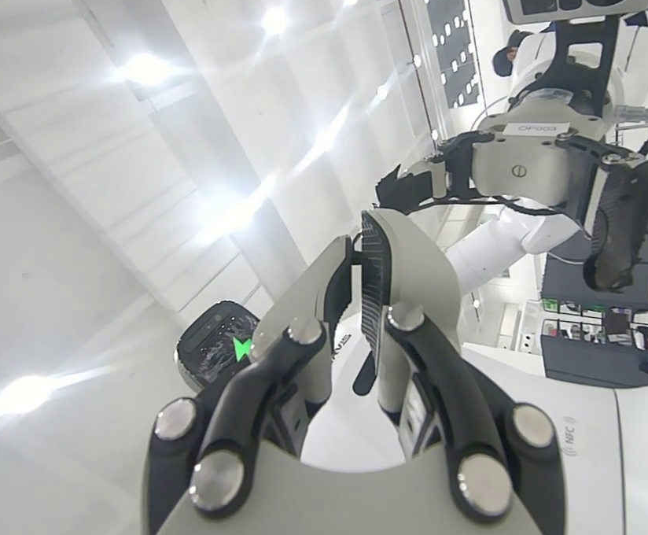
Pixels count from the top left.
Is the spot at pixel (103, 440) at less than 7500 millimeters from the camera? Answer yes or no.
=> yes
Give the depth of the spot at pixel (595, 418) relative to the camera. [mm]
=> Its depth is about 346 millimeters.
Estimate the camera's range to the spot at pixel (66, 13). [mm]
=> It's about 3849 millimeters away.
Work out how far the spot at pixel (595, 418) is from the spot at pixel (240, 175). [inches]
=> About 204.4 inches, straight-line.
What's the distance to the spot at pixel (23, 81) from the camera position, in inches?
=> 147.5 inches from the camera.
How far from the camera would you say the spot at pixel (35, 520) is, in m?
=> 4.162 meters from the camera.
